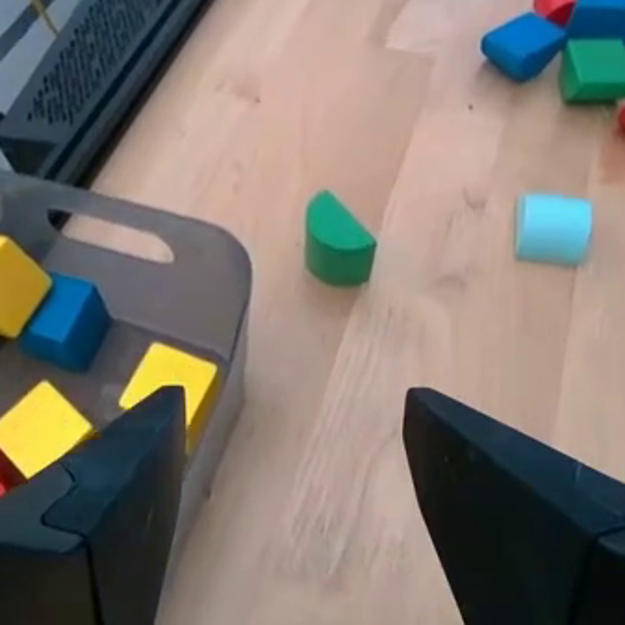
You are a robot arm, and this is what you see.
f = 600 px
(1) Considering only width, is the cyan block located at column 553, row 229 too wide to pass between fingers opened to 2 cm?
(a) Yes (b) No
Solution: a
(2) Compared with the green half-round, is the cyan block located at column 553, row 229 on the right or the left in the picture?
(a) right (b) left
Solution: a
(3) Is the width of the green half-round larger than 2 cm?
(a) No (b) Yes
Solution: b
